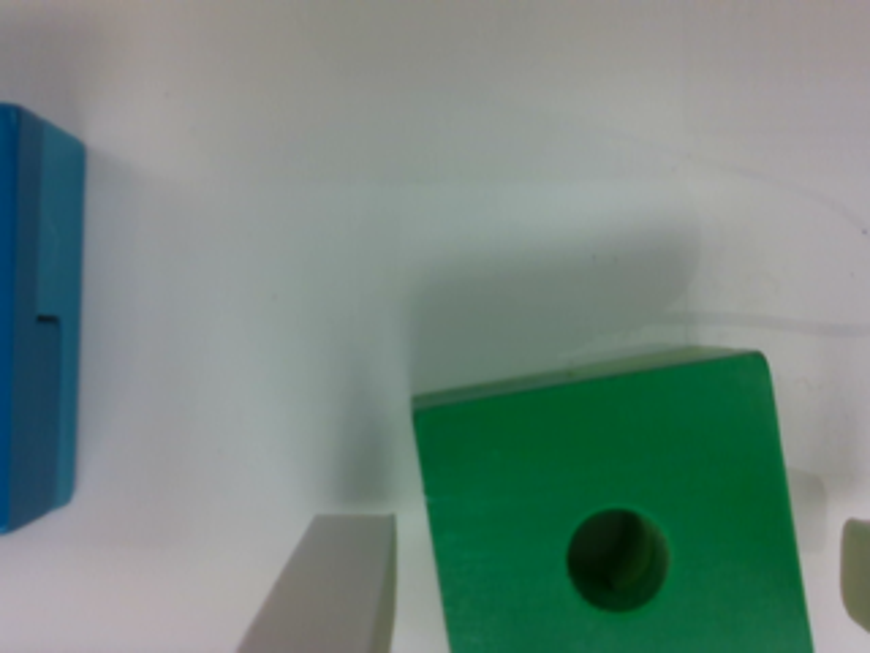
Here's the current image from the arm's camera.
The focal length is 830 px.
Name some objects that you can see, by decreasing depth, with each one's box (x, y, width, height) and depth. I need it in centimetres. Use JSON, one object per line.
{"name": "blue plastic block", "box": [0, 103, 84, 430], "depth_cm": 14.3}
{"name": "green block with hole", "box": [413, 348, 400, 305], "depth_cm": 13.7}

